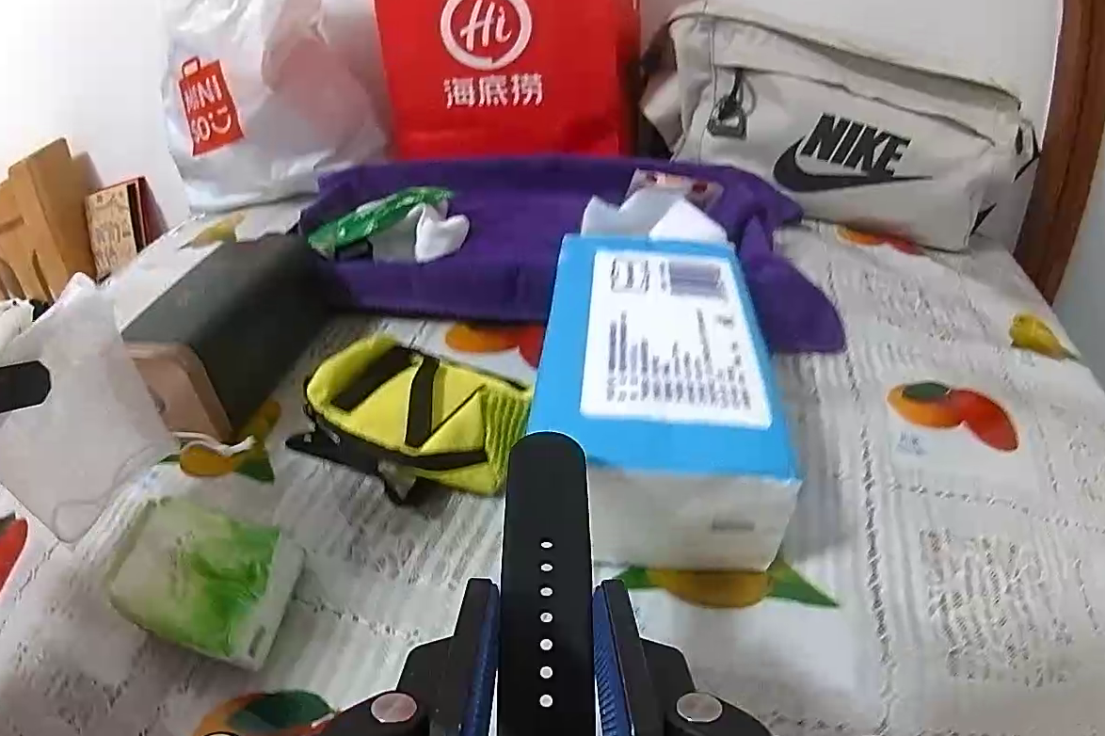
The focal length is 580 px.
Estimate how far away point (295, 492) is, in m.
0.24
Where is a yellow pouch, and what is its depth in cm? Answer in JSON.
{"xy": [400, 414], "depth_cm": 24.4}
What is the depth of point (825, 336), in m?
0.30
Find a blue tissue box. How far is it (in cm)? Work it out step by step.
Pixel: (656, 372)
Endpoints: (534, 396), (782, 411)
Size in pixels = √((782 - 534)² + (411 - 396)²) = 248 px
Actual size ≈ 8.5 cm
Depth = focal length · actual size / size in pixels = 580 · 8.5 / 248 = 19.9 cm
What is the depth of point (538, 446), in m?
0.15
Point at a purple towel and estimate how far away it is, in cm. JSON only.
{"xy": [520, 206], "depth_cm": 44.4}
